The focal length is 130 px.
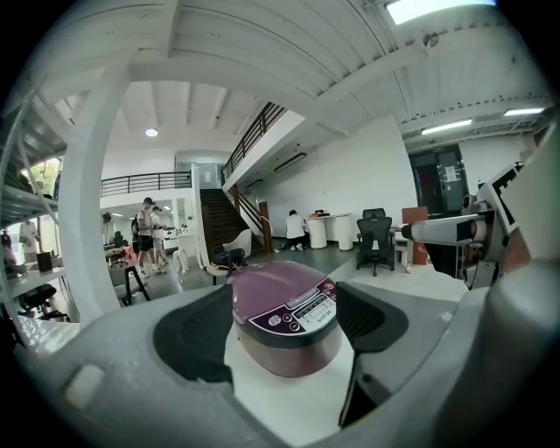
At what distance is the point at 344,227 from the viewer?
2.529m

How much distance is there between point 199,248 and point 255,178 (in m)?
3.377

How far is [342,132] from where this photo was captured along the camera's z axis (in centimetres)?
221.6

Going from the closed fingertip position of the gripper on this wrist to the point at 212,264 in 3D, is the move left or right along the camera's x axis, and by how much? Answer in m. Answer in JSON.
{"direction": "left", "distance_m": 0.762}

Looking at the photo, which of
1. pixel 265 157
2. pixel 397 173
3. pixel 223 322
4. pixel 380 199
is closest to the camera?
pixel 223 322

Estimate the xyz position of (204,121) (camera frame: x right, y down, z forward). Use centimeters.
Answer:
(-337.4, -427.6, 443.3)

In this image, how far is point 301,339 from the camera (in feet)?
0.535

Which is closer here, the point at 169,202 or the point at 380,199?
the point at 380,199

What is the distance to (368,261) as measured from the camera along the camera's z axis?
218.6 centimetres

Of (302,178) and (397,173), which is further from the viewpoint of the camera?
(302,178)

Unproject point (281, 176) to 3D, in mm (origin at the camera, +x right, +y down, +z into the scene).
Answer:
(-24, -1447, 4280)

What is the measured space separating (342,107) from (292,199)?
275.2 centimetres

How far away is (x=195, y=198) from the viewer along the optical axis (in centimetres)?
229.9

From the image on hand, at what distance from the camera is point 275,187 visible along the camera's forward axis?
181.61 inches

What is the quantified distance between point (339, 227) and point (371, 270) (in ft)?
3.383

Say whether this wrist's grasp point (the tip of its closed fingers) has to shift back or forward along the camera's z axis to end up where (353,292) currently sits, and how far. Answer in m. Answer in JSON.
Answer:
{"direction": "back", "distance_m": 0.041}

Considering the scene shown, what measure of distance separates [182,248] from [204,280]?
3.423ft

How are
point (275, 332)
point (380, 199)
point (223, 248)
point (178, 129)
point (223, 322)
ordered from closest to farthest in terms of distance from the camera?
point (223, 322), point (275, 332), point (223, 248), point (380, 199), point (178, 129)

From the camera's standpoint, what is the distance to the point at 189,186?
523.1 centimetres

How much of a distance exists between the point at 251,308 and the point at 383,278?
7.484ft

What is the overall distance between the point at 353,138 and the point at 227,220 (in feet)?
13.324

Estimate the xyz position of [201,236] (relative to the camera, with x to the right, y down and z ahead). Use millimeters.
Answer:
(-1567, 338, 2326)

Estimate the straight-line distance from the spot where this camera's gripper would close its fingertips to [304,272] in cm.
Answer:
25.0

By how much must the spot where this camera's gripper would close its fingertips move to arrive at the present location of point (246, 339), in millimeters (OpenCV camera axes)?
(-82, 198, 102)

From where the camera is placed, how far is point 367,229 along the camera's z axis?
1824 mm

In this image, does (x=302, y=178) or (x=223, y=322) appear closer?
(x=223, y=322)

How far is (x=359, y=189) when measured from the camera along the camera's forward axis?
246.7cm
